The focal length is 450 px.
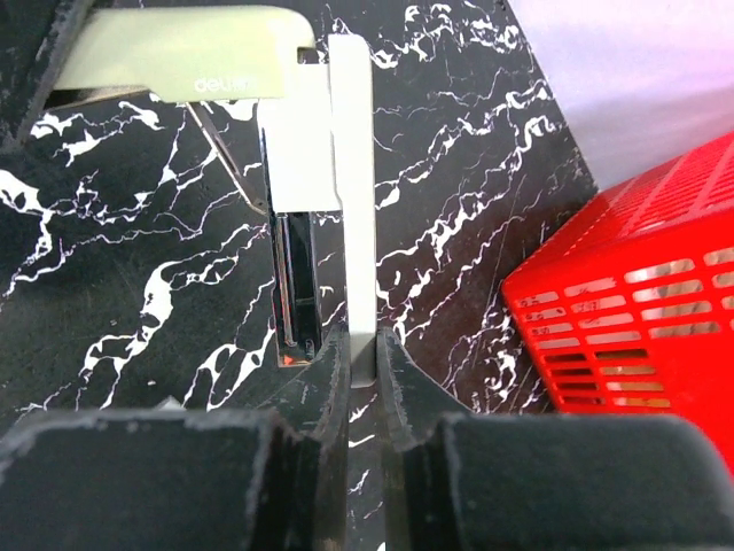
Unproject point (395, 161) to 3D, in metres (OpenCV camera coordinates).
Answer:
(0.019, -0.097, 0.365)

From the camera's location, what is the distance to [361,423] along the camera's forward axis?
0.981 feet

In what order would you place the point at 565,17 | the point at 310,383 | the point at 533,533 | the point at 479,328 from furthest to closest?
the point at 565,17, the point at 479,328, the point at 310,383, the point at 533,533

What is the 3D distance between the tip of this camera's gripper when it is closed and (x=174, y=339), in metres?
0.137

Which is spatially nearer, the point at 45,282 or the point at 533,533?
the point at 533,533

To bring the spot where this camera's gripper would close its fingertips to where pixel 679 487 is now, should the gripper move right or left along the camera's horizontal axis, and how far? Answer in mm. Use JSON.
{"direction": "right", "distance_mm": 23}

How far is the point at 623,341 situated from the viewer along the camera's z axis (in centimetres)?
33.6

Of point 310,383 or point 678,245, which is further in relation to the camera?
point 678,245

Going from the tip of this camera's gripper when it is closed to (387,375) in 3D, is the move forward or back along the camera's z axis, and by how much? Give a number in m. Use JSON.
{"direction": "back", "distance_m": 0.050}

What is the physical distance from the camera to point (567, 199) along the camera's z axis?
52.8cm

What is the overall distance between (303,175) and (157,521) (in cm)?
10.2

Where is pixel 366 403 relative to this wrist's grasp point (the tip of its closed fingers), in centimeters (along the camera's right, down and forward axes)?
(-0.2, 6.4, 15.6)

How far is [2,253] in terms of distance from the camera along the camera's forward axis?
201mm

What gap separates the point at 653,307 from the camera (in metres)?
0.305

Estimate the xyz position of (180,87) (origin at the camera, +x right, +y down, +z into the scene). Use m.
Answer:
(-0.045, -0.046, 0.106)

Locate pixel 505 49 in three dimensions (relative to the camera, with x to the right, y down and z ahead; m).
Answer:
(0.153, -0.263, 0.510)

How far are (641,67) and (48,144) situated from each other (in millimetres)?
561

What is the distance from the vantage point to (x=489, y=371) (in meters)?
0.386

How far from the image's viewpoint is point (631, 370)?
351mm

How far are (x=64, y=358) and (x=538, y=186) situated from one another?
17.99 inches

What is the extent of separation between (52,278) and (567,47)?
0.568 metres

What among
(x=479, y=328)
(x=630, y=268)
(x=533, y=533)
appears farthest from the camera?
(x=479, y=328)

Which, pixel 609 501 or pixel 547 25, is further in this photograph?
pixel 547 25

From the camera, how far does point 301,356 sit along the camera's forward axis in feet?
0.461

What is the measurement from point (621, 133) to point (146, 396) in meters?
0.573

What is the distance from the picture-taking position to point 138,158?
9.63 inches

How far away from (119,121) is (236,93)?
0.574 feet
